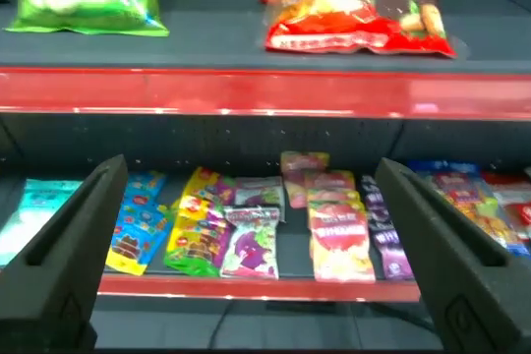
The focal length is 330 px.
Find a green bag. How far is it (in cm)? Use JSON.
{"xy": [84, 15], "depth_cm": 32.6}
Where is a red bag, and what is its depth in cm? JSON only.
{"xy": [359, 24], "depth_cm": 29.7}
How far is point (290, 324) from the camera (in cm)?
90.7
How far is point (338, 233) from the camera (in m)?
0.63
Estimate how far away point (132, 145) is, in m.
0.73
